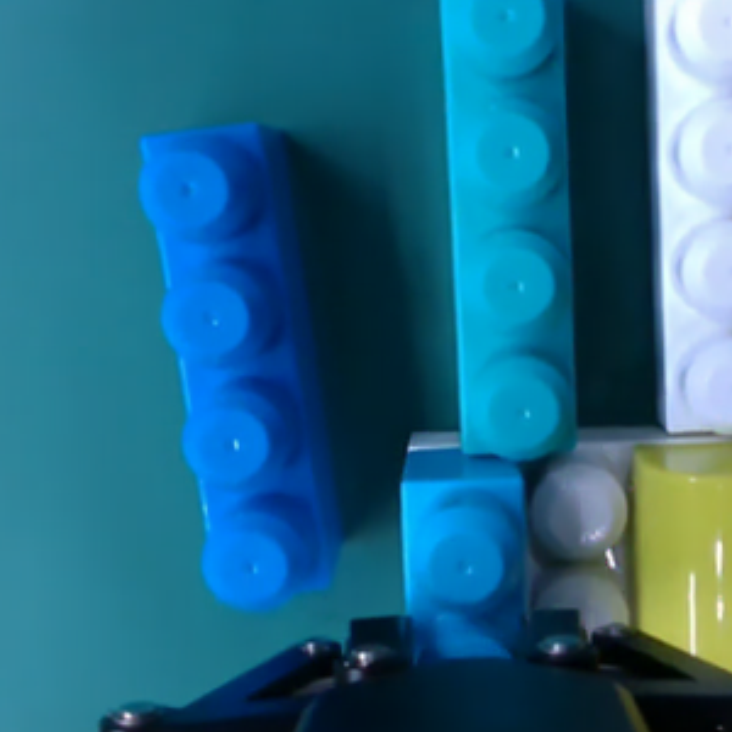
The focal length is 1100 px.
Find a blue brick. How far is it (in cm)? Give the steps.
Position in the image: (215, 169)
Opposite edges: (206, 130), (276, 603)
Apparent span = √((276 − 206)² + (603 − 130)²) = 478 px
True span ≈ 12.0 cm
Distance = focal length × true span / apparent span = 1100 × 12.0 / 478 = 27.6 cm
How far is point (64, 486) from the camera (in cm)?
33.9
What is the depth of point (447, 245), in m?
0.33
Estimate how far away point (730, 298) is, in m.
0.29
